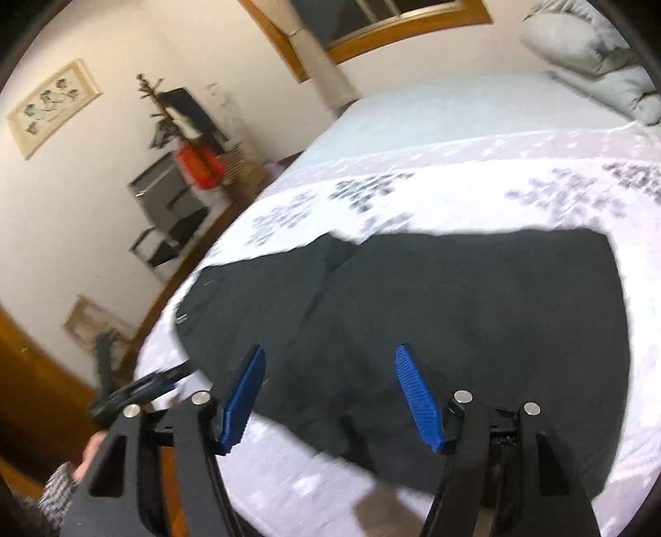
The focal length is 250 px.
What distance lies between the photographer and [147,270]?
1757 millimetres

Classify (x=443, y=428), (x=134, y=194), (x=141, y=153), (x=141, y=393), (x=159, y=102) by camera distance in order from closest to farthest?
1. (x=443, y=428)
2. (x=141, y=393)
3. (x=134, y=194)
4. (x=159, y=102)
5. (x=141, y=153)

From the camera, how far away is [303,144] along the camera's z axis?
7.691ft

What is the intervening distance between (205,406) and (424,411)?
2.84 inches

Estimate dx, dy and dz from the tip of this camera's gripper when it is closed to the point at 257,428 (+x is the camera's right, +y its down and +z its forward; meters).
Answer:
(-0.084, 0.131, 0.118)

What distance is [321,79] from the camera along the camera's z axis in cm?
151.8

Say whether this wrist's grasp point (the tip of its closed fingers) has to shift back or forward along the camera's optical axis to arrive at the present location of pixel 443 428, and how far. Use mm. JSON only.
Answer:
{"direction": "back", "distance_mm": 68}

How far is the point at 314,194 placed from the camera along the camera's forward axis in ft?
1.960

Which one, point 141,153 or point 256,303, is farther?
point 141,153

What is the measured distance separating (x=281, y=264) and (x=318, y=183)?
0.370 meters

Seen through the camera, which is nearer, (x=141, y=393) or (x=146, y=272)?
(x=141, y=393)

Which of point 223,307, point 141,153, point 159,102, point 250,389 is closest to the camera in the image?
point 250,389

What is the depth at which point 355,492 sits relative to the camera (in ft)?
0.534

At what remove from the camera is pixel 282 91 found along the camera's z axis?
73.40 inches

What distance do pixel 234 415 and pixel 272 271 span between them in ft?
0.982

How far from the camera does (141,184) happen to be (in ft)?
3.635

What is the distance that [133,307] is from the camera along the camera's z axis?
5.487ft

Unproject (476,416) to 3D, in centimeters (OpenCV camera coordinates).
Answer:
(4.4, 4.1, 5.9)

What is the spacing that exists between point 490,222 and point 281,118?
251.9cm

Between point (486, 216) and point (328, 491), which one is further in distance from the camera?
point (486, 216)

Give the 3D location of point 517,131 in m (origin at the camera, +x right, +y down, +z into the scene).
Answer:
(0.449, -0.359, 0.401)

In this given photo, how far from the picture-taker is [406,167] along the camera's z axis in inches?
19.80

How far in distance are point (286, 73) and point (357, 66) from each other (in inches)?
26.57

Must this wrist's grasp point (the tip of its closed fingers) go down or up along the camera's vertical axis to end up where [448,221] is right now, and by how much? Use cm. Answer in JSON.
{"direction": "up", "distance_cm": 12.2}

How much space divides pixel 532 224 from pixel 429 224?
151 millimetres

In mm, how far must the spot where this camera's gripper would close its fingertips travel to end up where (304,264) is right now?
209

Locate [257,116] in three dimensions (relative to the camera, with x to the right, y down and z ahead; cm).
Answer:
(-76.4, -172.8, 216.6)
